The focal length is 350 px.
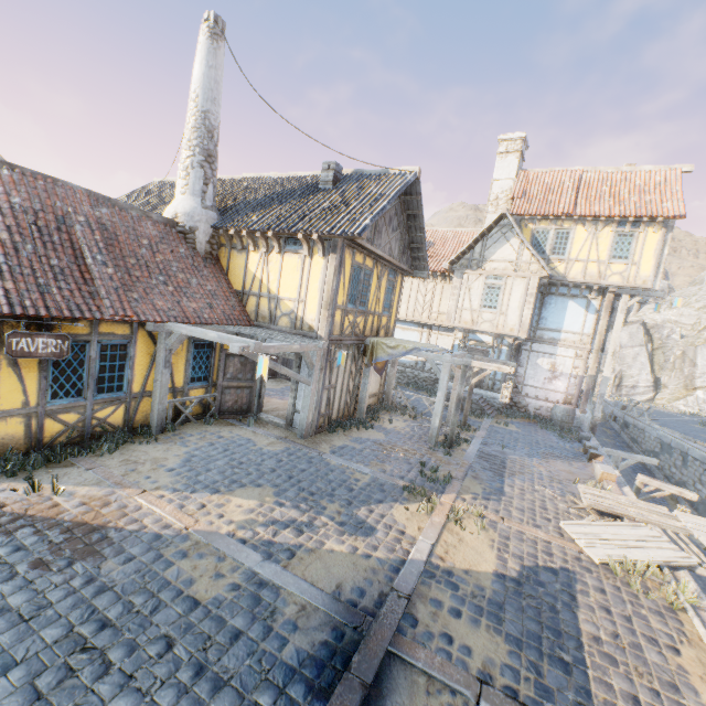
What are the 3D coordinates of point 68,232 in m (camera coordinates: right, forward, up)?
(-6.32, 7.85, 2.69)

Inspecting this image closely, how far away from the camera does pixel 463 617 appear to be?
485 cm

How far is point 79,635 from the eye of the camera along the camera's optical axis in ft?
12.5

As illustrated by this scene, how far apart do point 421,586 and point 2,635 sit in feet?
16.4

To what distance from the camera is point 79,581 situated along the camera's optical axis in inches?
175

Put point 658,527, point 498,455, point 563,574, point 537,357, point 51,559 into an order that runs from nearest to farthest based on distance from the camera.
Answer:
1. point 51,559
2. point 563,574
3. point 658,527
4. point 498,455
5. point 537,357

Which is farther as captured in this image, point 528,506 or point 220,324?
point 220,324

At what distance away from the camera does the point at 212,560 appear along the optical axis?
5145 mm

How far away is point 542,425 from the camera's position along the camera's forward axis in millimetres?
16266

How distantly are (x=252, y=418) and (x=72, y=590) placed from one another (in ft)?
21.2

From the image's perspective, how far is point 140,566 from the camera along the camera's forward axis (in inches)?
191

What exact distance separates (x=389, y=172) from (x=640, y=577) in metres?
12.3

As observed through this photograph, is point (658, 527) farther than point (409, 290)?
No

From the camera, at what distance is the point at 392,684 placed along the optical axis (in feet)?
12.6

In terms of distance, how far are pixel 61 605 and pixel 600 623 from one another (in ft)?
23.4

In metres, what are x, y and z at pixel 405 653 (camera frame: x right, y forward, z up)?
(0.62, 4.17, -3.55)

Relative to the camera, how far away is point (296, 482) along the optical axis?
7.79 meters

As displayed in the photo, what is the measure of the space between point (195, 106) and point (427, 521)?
1321 centimetres

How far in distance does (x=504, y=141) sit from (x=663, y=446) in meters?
18.9

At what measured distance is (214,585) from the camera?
473 centimetres

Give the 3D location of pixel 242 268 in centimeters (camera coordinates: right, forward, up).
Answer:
(-363, 1155, 276)

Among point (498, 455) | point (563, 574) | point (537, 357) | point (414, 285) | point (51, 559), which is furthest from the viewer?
point (414, 285)

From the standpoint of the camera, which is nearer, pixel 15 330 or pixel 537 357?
pixel 15 330
